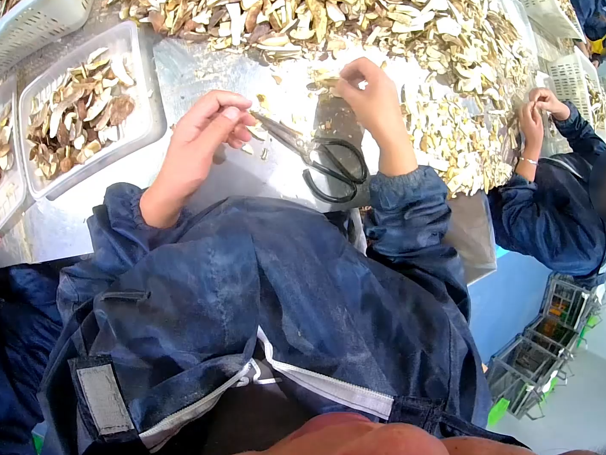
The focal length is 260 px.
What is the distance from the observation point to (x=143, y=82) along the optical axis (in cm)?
29.4

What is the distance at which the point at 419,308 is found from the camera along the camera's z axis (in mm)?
227

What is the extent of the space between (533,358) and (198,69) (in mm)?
3688

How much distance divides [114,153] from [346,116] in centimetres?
36.3

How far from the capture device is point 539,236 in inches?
17.71

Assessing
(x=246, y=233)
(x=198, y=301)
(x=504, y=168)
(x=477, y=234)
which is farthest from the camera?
(x=477, y=234)

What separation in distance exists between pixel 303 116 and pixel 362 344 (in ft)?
1.07

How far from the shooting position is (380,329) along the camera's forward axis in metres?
0.20

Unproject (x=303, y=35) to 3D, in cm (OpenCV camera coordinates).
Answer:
(-0.6, -28.0, 31.2)

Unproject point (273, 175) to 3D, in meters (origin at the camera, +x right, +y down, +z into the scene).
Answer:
(-0.044, -0.077, 0.386)

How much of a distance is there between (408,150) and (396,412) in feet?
0.99

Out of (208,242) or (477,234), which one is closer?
(208,242)

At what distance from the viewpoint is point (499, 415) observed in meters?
1.57

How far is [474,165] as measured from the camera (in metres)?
0.48

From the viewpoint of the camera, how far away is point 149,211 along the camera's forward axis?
0.828ft

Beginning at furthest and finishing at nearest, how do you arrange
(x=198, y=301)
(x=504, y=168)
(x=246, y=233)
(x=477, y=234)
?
1. (x=477, y=234)
2. (x=504, y=168)
3. (x=246, y=233)
4. (x=198, y=301)

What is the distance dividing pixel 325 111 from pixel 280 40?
0.441 ft

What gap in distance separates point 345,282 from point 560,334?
3.78m

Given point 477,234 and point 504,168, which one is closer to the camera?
point 504,168

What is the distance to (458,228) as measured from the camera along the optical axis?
2.529ft

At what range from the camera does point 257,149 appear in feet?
1.21

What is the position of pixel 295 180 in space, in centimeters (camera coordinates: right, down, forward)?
(-1.2, -7.0, 39.4)
